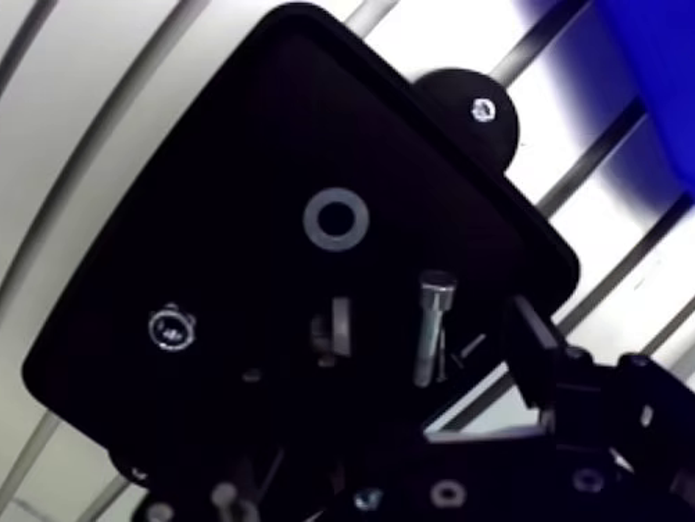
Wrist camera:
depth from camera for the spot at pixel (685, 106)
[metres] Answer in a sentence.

The estimated depth of the spot at pixel (685, 106) from the camera is 0.150 metres.

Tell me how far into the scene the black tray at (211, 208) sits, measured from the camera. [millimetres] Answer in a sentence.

From the viewpoint of this photo, the black tray at (211, 208) is 186 millimetres away.

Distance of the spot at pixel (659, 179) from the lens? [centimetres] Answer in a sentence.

The spot at pixel (659, 179) sits 19.6 centimetres from the camera.

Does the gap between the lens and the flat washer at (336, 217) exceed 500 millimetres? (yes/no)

No.

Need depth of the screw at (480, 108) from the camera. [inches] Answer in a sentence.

The camera is separated from the screw at (480, 108) by 6.8 inches.

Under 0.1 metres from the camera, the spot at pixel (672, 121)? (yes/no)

No.

